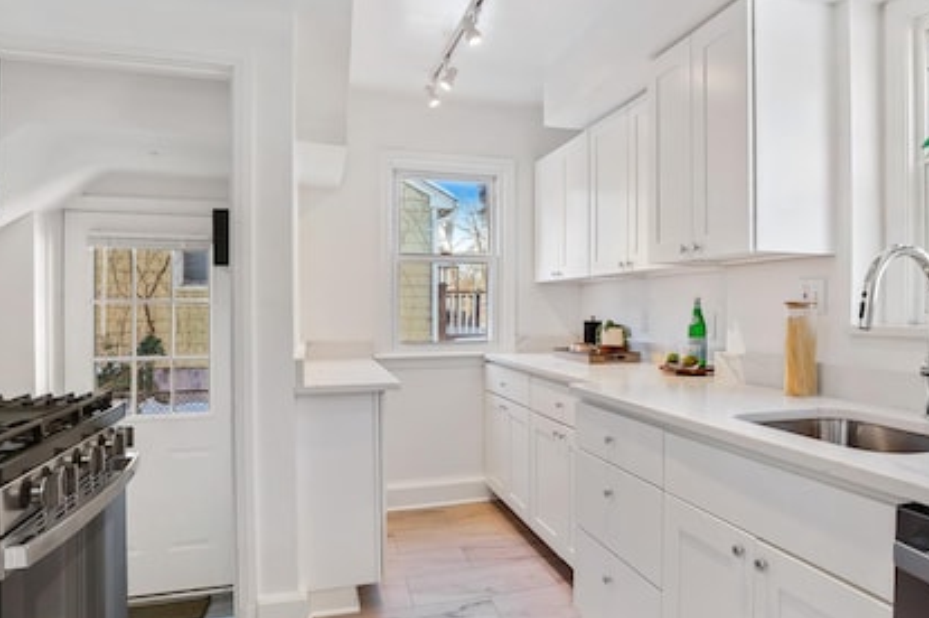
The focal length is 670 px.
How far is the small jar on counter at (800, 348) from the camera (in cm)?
223.6
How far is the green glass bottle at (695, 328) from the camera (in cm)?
311.7
